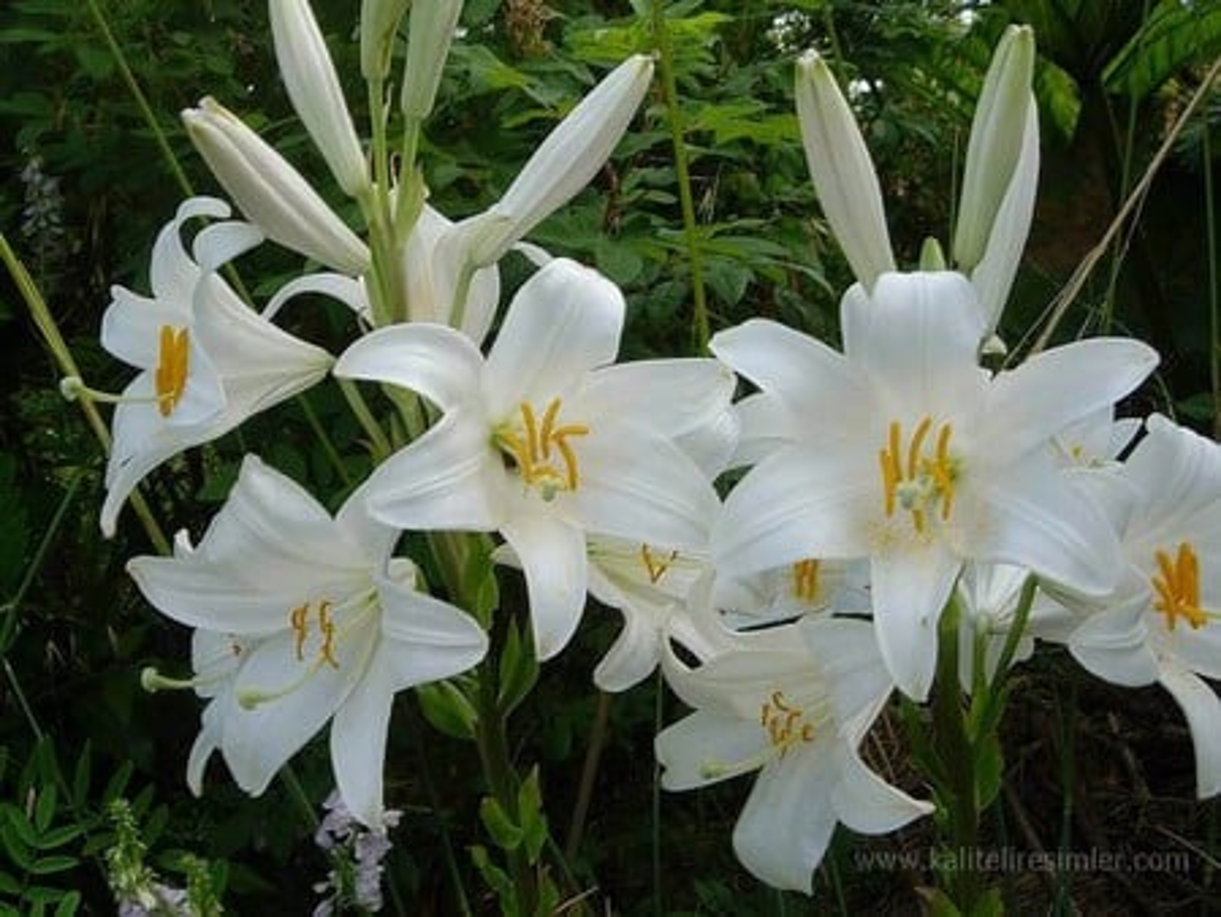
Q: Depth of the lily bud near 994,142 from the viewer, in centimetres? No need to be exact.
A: around 64 cm
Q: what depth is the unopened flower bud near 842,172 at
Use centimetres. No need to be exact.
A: around 65 cm
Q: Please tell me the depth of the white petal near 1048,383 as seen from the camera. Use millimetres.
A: around 622 mm
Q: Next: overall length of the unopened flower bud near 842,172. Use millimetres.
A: around 58 mm
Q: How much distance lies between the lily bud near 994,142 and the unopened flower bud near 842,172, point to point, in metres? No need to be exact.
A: around 0.04 m
